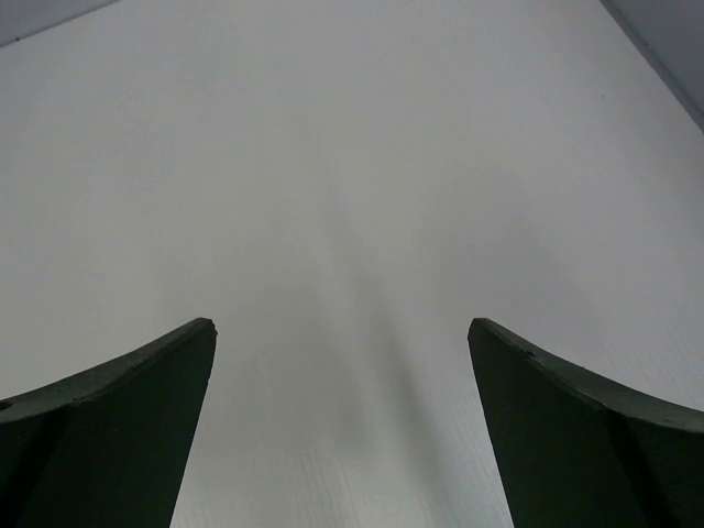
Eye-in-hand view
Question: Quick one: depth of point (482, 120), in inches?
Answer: 13.3in.

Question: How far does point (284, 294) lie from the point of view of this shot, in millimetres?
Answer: 313mm.

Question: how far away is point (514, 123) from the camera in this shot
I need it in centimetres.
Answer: 33.1cm.

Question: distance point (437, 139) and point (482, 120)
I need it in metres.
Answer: 0.038m.

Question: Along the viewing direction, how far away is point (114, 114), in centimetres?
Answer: 40.0cm.

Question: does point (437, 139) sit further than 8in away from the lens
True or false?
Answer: True.

